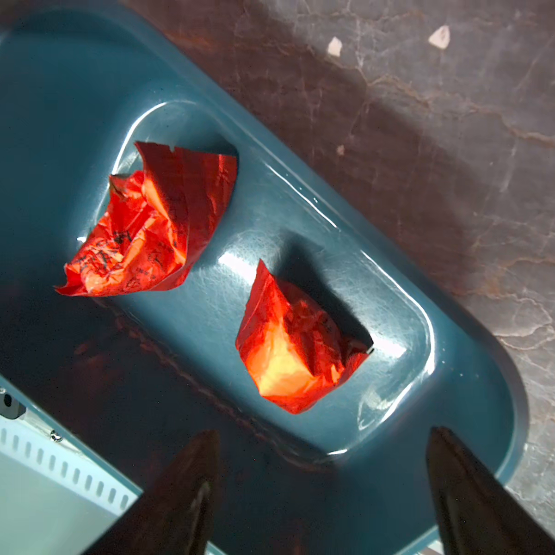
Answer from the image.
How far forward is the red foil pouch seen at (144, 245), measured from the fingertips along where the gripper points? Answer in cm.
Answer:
7.5 cm.
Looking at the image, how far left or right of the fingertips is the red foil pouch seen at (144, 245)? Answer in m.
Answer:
0.084 m left.
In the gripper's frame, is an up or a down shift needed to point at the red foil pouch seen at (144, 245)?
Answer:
Up.
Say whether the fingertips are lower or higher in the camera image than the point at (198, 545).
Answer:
Higher.
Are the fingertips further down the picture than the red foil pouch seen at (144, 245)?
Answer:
Yes.
